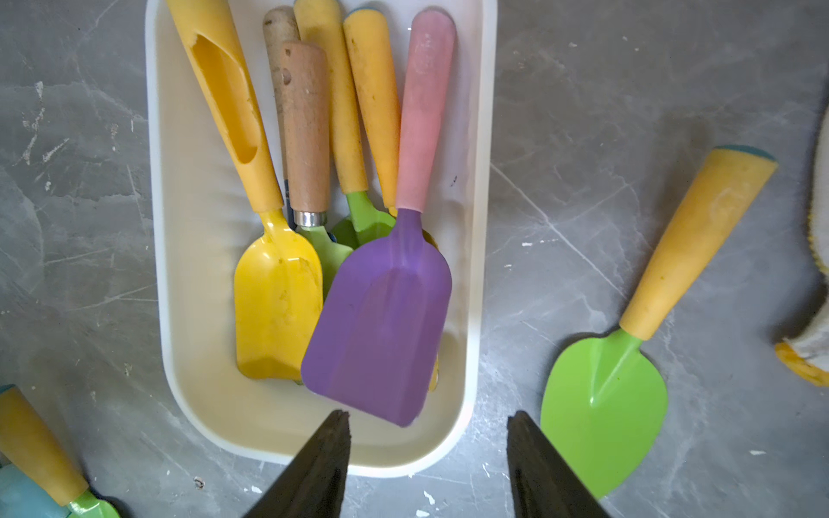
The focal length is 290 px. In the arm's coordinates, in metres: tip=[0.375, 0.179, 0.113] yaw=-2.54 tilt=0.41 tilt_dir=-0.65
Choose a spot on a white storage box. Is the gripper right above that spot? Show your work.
White storage box: pixel (260, 419)
Going straight down, the gripper lands at: (438, 360)
Gap right in the image ≈ -0.103 m
Gap up in the image ≈ -0.041 m
Image right, in the arm's axes = (cos(yaw), sin(yaw)) = (cos(-2.54), sin(-2.54)) = (-0.824, -0.566)
Image up, in the arm's axes = (-sin(yaw), cos(yaw)) = (0.566, -0.824)
Move = gap right · image right + gap up · image up = -0.103 · (-0.824, -0.566) + (-0.041) · (0.566, -0.824) = (0.062, 0.092) m
Goal = tip + move = (0.375, 0.179) + (0.062, 0.092) = (0.437, 0.271) m
Distance to move = √(0.062² + 0.092²) = 0.111 m
Lined up (within 0.02 m)? 0.111 ≥ 0.02, so no
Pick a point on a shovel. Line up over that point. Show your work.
Shovel: pixel (605, 394)
Going straight down, the gripper lands at: (438, 360)
Gap right in the image ≈ 0.105 m
Gap up in the image ≈ -0.038 m
Image right, in the arm's axes = (cos(yaw), sin(yaw)) = (cos(-2.54), sin(-2.54)) = (-0.824, -0.566)
Image up, in the arm's axes = (-sin(yaw), cos(yaw)) = (0.566, -0.824)
Move = gap right · image right + gap up · image up = 0.105 · (-0.824, -0.566) + (-0.038) · (0.566, -0.824) = (-0.108, -0.028) m
Goal = tip + move = (0.375, 0.179) + (-0.108, -0.028) = (0.267, 0.151) m
Distance to move = √((-0.108)² + (-0.028)²) = 0.112 m
Lined up before the move (within 0.02 m)? 0.112 ≥ 0.02, so no
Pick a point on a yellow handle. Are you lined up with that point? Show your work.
Yellow handle: pixel (738, 168)
Going straight down, the gripper lands at: (438, 360)
Gap right in the image ≈ 0.142 m
Gap up in the image ≈ 0.089 m
Image right, in the arm's axes = (cos(yaw), sin(yaw)) = (cos(-2.54), sin(-2.54)) = (-0.824, -0.566)
Image up, in the arm's axes = (-sin(yaw), cos(yaw)) = (0.566, -0.824)
Move = gap right · image right + gap up · image up = 0.142 · (-0.824, -0.566) + 0.089 · (0.566, -0.824) = (-0.067, -0.154) m
Goal = tip + move = (0.375, 0.179) + (-0.067, -0.154) = (0.308, 0.025) m
Distance to move = √((-0.067)² + (-0.154)²) = 0.168 m
Lined up (within 0.02 m)? 0.168 ≥ 0.02, so no
